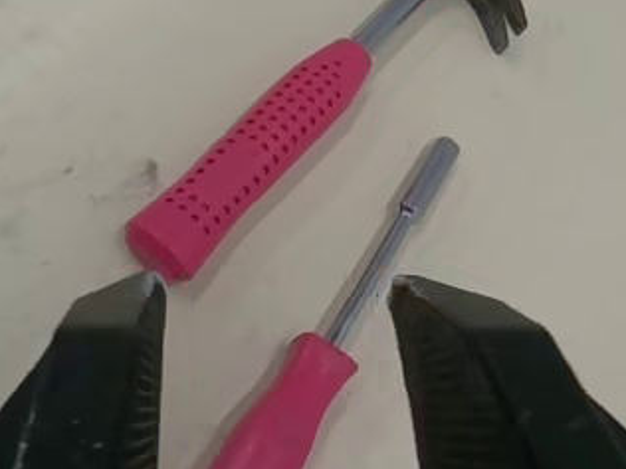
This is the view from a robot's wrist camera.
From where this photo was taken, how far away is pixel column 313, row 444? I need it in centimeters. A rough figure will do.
20 cm.
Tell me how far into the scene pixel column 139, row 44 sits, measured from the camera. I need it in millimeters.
It's about 243 mm away.
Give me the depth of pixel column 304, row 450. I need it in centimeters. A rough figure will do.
Pixel column 304, row 450 sits about 20 cm away.
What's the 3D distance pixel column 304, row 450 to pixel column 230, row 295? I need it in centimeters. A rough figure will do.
It's about 5 cm.
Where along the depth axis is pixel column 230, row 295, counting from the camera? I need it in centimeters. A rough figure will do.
Roughly 23 cm from the viewpoint.
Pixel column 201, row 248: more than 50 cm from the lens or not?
No.
